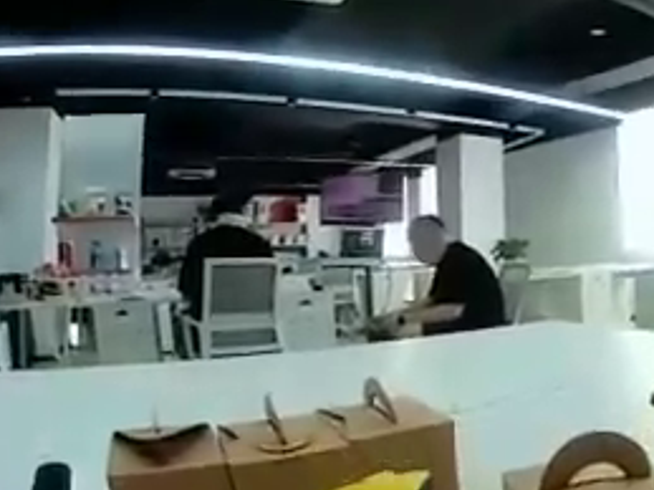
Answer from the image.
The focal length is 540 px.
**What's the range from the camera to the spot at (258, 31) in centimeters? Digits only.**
405.1

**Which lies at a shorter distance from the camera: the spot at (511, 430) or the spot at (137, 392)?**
spot at (511, 430)

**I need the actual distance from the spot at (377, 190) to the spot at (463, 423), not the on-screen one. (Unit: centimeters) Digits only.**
302.5

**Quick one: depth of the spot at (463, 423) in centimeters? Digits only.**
66.0

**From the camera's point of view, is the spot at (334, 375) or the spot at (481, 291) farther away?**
spot at (481, 291)

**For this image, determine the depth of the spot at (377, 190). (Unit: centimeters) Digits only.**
361.9

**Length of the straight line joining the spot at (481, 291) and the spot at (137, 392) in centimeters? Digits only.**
216.8

